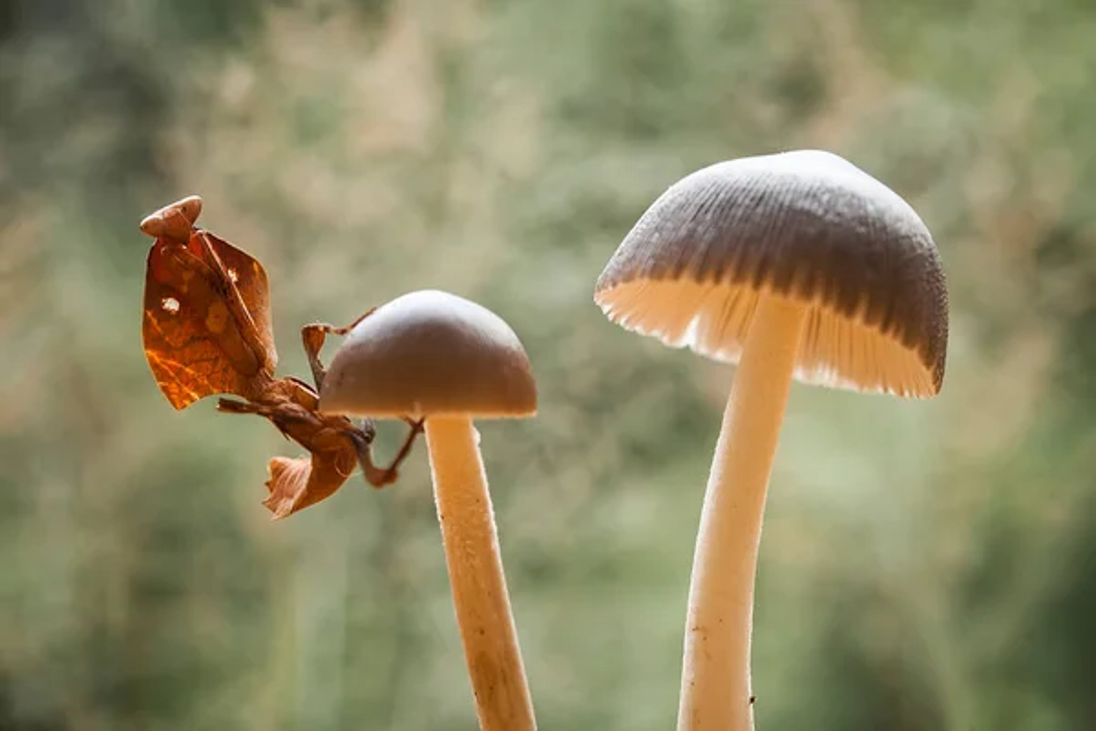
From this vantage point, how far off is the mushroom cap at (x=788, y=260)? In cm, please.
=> The mushroom cap at (x=788, y=260) has a depth from the camera of 13.2 cm.
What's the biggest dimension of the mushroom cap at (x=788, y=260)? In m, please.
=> Taking its longest dimension, the mushroom cap at (x=788, y=260) measures about 0.027 m.
